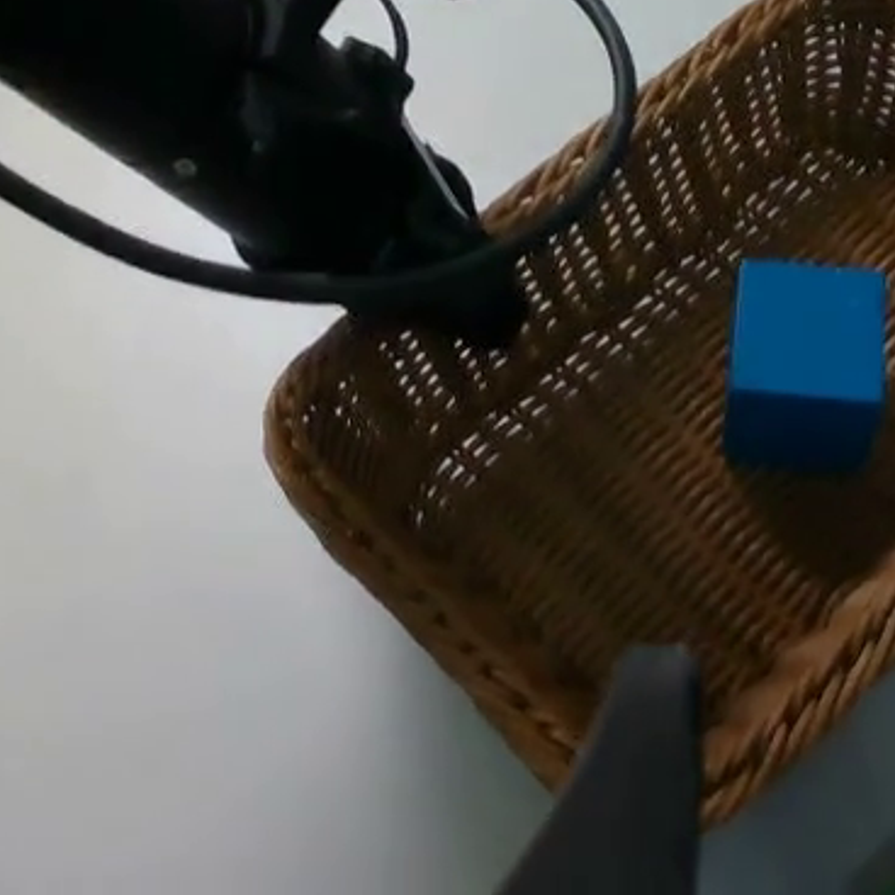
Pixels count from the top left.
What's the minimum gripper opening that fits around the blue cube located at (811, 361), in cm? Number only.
5.0
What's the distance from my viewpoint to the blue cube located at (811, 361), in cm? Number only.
48.2
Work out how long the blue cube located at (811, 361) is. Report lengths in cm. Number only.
7.3
